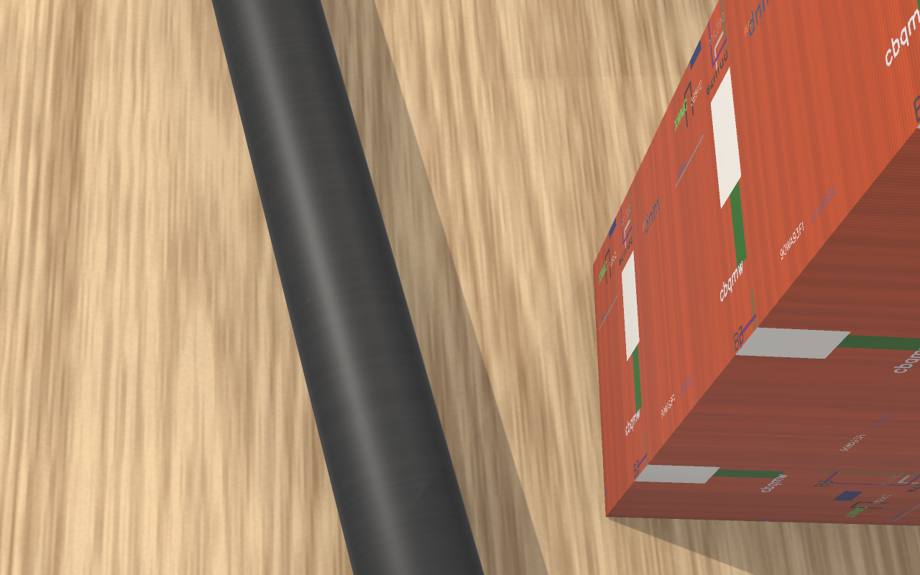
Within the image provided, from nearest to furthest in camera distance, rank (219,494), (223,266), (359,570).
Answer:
1. (359,570)
2. (219,494)
3. (223,266)

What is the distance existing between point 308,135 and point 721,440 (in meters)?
0.11

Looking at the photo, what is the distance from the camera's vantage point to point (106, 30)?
0.33 meters

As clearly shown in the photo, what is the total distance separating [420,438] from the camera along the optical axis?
267 mm

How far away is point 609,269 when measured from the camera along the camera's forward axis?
29.6 centimetres

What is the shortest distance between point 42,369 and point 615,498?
124mm

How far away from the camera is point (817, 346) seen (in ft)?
0.67

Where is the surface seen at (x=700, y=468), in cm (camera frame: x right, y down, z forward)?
(4.6, 3.5, 25.9)

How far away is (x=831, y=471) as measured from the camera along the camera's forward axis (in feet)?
0.85

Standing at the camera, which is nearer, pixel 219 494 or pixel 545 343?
pixel 219 494

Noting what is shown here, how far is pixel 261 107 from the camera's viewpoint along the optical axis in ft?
0.97

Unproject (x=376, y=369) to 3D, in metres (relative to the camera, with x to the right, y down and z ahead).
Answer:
(-0.017, 0.016, 0.271)

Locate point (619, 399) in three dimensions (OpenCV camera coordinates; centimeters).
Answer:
(3.3, 2.3, 28.1)

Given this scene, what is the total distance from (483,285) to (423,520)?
6.9 centimetres

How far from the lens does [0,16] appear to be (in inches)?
12.79

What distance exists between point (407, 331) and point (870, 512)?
0.344ft

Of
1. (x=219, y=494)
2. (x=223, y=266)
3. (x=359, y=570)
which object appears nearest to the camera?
(x=359, y=570)

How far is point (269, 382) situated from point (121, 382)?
1.23 inches

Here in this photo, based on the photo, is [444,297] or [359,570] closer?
[359,570]

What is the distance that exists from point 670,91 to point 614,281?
0.229ft

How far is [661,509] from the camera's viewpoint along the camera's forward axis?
0.28m

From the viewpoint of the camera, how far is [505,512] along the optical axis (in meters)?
0.29
